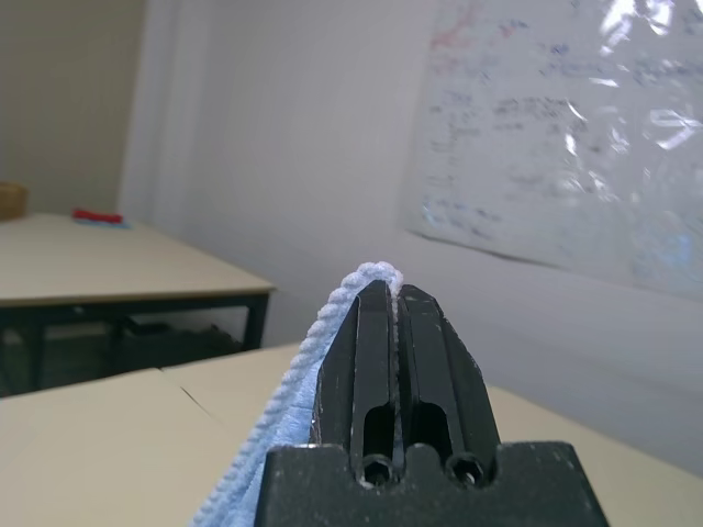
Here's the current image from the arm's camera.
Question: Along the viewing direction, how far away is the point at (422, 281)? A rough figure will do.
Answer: About 1.53 metres from the camera.

